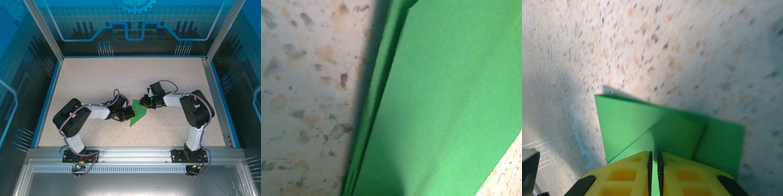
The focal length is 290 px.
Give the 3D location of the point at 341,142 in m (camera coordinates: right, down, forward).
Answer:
(-0.012, 0.011, 0.069)

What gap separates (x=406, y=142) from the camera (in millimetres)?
83

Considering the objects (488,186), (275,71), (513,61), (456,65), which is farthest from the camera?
(488,186)

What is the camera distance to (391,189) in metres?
0.085

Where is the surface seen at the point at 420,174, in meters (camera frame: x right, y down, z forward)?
(0.009, 0.025, 0.093)

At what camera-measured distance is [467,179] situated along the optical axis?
116 millimetres

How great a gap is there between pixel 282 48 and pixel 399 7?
2.8 cm

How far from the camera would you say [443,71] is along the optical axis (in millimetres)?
84

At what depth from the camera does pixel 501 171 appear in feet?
0.457

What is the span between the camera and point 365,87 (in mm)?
69

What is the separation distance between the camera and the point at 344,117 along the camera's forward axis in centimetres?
6.7

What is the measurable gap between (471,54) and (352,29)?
44 mm

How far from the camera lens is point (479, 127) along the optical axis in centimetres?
10.9

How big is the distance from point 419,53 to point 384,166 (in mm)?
32

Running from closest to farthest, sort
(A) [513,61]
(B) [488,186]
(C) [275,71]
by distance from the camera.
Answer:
(C) [275,71] → (A) [513,61] → (B) [488,186]

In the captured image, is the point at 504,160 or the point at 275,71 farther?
the point at 504,160

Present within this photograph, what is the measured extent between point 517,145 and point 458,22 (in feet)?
0.288

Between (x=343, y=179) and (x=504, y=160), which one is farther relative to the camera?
(x=504, y=160)

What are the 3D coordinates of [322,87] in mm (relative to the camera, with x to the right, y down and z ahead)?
(-15, -2, 61)

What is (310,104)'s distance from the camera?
0.199 ft

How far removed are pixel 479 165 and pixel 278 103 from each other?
0.298 feet

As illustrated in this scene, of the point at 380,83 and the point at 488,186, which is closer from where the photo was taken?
the point at 380,83
